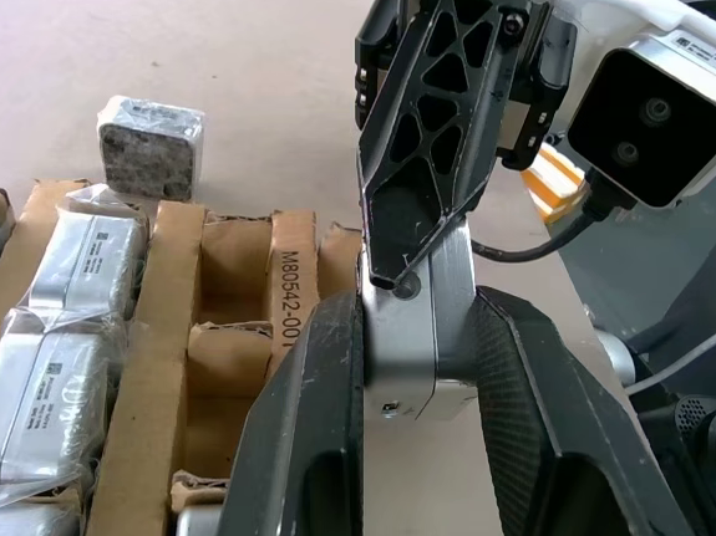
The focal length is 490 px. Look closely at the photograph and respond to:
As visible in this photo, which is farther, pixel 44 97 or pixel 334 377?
pixel 44 97

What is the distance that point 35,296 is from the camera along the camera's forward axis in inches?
5.32

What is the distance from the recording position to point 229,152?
0.264m

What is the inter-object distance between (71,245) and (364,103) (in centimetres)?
9.7

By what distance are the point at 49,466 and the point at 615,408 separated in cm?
11.8

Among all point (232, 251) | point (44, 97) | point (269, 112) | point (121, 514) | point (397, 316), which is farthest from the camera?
point (269, 112)

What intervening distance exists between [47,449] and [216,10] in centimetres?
33.8

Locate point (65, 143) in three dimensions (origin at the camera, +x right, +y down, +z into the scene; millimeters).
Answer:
(-140, -60, 237)

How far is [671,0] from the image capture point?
0.416ft

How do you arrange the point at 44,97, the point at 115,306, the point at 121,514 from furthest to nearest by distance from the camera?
the point at 44,97, the point at 115,306, the point at 121,514

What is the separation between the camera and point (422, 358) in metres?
0.090

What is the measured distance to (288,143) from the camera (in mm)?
283

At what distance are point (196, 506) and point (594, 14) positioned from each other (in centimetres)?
16.1

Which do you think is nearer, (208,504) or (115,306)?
(208,504)

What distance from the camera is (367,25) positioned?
129 millimetres

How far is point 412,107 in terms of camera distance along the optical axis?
9.7cm

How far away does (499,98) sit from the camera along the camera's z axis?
0.104m

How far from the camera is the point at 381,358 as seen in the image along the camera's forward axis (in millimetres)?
90

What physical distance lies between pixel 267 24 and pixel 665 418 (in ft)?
1.324

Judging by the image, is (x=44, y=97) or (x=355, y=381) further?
(x=44, y=97)

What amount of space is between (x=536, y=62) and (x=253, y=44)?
27.2 centimetres

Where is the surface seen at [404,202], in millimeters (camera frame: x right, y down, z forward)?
(9, -13, 96)

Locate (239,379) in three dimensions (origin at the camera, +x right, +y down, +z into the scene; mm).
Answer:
(-38, 36, 158)
